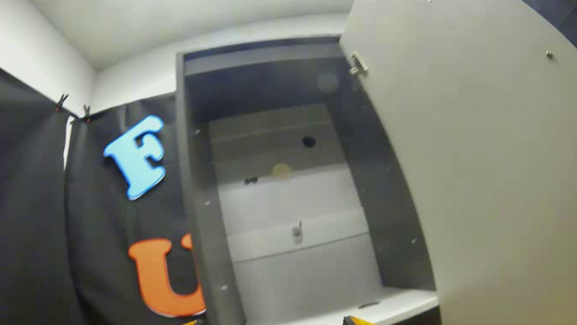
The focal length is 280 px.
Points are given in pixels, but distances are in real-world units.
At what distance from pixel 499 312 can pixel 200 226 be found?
16.31 inches

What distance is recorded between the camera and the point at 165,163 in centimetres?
90.7

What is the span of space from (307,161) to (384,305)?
0.426m

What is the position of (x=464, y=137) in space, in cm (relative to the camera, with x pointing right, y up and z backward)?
(21.0, 4.2, -27.7)

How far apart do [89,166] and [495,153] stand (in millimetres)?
1180

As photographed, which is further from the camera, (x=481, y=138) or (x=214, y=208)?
(x=214, y=208)

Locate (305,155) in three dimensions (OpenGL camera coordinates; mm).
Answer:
(43, 20, -695)

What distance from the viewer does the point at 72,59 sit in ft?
3.739

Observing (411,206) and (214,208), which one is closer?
(411,206)

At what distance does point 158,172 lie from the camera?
34.88 inches

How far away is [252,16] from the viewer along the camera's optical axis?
158.0 cm

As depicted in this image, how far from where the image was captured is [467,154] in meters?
0.277

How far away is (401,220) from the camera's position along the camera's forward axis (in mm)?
457

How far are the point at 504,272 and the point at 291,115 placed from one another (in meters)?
0.650

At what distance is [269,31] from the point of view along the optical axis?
61.07 inches

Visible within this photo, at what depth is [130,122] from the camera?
100.2cm

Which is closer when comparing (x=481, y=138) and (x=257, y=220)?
(x=481, y=138)
